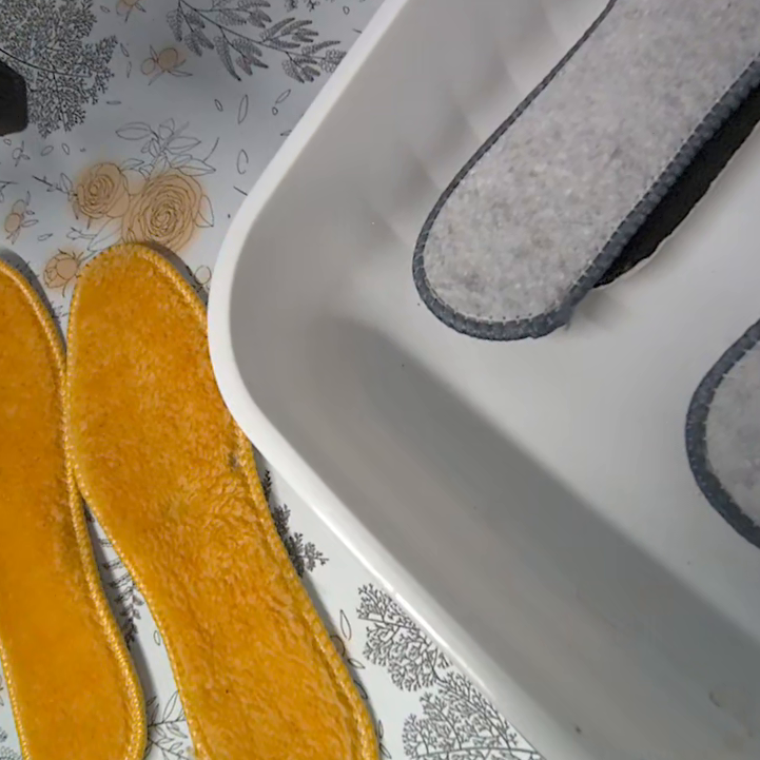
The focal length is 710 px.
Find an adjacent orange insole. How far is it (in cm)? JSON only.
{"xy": [284, 735], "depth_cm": 23.9}
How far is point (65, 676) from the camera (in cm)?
27.6
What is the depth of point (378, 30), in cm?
20.7
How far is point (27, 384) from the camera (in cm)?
31.6
